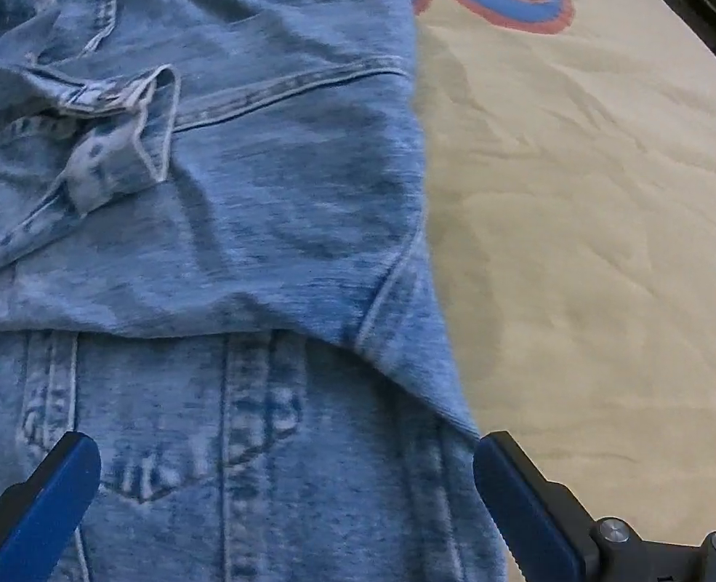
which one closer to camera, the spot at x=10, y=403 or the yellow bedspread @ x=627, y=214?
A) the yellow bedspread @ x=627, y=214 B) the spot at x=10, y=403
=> B
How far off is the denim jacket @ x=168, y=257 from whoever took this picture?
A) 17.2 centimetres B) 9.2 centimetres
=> A
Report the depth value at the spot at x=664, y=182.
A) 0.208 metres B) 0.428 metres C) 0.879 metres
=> A
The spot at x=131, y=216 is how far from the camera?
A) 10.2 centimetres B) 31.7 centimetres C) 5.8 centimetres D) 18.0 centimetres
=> D
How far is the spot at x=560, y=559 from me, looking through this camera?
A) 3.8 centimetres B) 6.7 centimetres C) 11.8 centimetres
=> B
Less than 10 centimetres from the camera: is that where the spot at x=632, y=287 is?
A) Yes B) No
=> B
